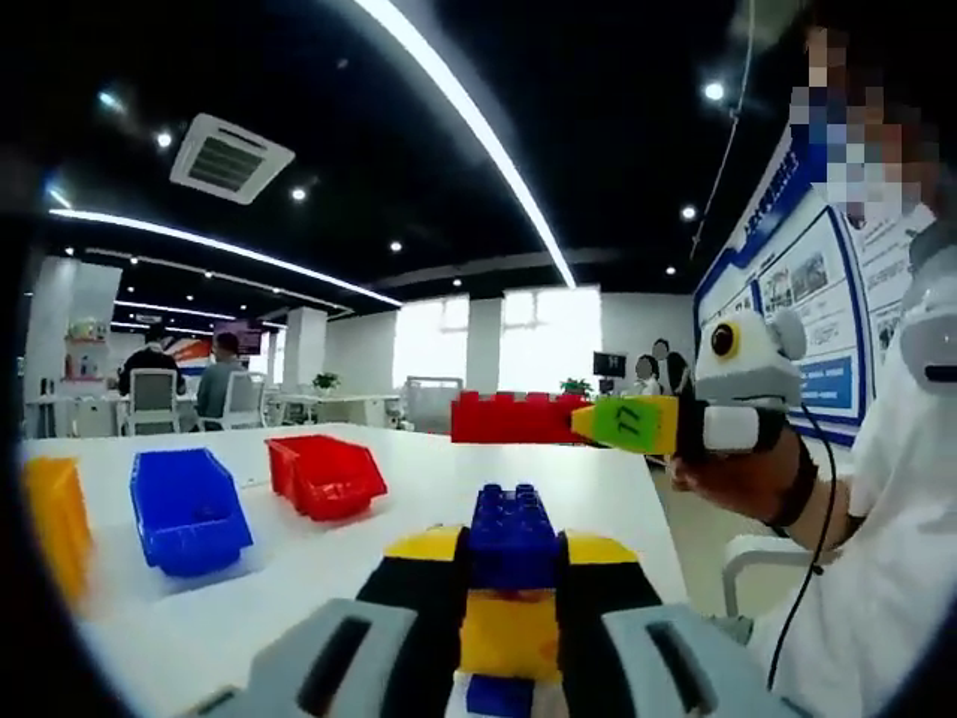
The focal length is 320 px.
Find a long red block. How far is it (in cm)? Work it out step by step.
Pixel: (497, 419)
Endpoints: (519, 441), (520, 399)
Span in the image = √((520 - 519)² + (441 - 399)²) = 42 px
Physical span ≈ 1.8 cm
Distance = focal length × physical span / span in the image = 320 × 1.8 / 42 = 13.7 cm
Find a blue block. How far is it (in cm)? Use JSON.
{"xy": [513, 542], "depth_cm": 9.3}
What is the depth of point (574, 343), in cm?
469.8
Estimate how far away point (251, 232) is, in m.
2.611
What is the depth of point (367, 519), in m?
0.335
